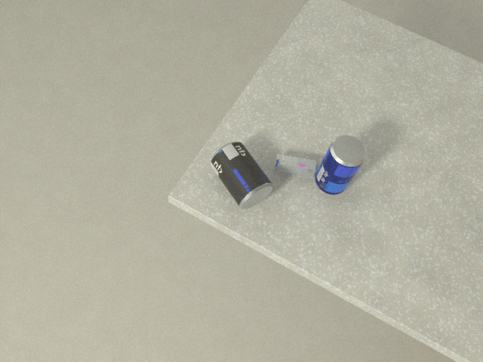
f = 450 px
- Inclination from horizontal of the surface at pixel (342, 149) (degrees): 0
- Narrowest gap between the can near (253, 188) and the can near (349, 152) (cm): 9.7
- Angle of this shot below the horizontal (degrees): 62
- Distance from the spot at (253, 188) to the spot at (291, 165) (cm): 11.8
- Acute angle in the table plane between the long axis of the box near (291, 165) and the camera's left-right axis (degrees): 8
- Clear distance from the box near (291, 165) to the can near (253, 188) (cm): 3.9
